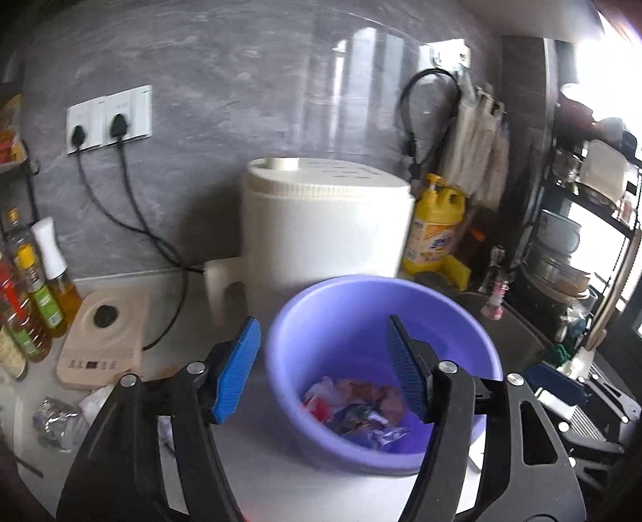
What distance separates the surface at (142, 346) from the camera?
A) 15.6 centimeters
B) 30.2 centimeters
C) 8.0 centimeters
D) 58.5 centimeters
B
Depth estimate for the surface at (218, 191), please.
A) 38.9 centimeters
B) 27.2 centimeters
A
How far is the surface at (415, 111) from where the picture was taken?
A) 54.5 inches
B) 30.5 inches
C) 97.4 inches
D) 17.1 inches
D
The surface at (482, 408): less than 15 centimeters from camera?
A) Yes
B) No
A
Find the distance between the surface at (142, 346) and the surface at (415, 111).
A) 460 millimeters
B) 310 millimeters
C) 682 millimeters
C
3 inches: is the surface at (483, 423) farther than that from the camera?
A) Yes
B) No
A
